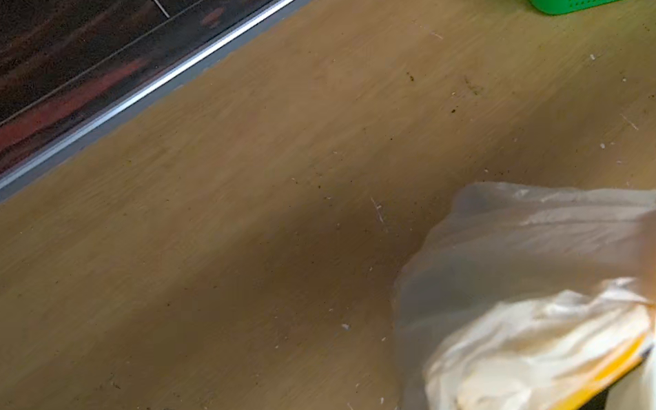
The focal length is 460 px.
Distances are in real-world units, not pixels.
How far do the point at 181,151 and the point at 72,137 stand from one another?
138mm

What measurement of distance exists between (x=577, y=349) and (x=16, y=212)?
627 millimetres

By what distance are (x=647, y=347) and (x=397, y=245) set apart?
0.363 m

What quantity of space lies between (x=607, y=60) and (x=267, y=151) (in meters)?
0.389

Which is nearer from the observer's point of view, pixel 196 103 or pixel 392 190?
pixel 392 190

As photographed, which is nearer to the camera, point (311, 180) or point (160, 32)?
point (311, 180)

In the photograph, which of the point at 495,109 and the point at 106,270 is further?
the point at 106,270

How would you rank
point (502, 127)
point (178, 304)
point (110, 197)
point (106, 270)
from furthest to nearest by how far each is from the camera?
point (110, 197), point (106, 270), point (178, 304), point (502, 127)

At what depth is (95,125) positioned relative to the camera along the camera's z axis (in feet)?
2.056

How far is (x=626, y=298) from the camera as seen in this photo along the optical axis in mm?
88

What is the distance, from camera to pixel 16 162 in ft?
2.110

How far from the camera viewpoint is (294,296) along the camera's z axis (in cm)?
46.1

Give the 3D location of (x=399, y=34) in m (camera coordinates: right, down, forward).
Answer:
(0.089, -0.192, 0.550)

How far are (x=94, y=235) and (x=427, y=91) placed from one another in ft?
1.219

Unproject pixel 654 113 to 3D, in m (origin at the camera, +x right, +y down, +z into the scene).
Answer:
(0.341, -0.091, 0.415)

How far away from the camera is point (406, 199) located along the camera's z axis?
46.4 centimetres

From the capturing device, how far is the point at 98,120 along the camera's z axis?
630mm

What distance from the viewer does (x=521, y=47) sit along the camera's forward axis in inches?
19.41

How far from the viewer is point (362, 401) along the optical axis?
0.405 metres

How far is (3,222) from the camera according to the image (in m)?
0.597

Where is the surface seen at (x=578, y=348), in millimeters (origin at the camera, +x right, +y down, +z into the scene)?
(51, 28, 86)

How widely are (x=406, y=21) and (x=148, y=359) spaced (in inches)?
16.82

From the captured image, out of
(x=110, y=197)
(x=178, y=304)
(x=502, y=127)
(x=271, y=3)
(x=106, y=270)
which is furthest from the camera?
(x=271, y=3)
